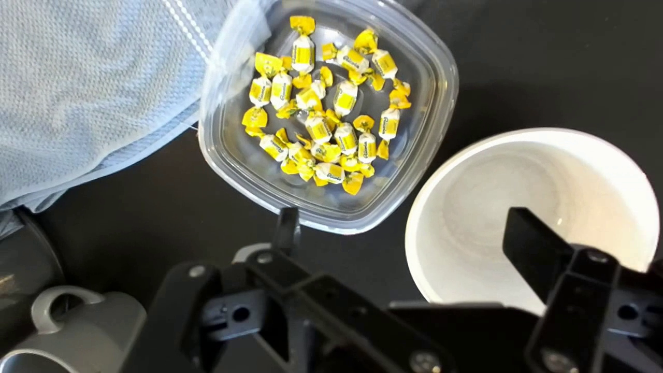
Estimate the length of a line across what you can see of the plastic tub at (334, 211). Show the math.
Actual size ≈ 17.6 cm
Edges: (207, 69), (440, 141)
Apparent size = √((440 - 207)² + (141 - 69)²) = 244 px
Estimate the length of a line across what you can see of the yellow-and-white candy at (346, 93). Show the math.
Actual size ≈ 2.8 cm
Edges: (340, 115), (350, 82)
Apparent size = √((350 - 340)² + (115 - 82)²) = 34 px
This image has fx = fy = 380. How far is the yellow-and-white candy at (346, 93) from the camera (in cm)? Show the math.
Distance from the camera = focal length × actual size / apparent size = 380 × 2.8 / 34 = 31.3 cm
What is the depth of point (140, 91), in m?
0.327
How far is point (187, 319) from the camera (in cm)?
8.9
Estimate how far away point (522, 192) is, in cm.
32.0
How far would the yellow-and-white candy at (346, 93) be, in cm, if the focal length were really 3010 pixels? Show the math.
Distance from the camera = focal length × actual size / apparent size = 3010 × 2.8 / 34 = 247.9 cm
